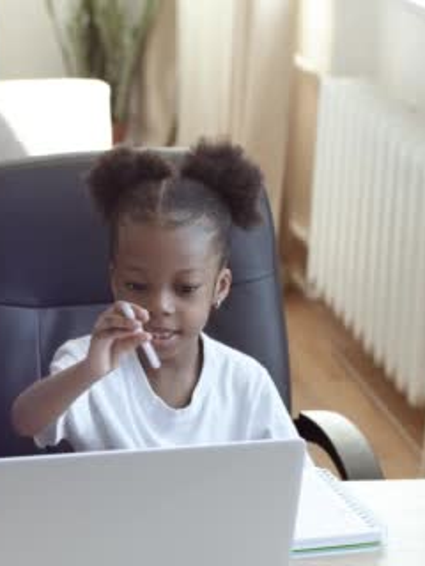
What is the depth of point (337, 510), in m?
2.506
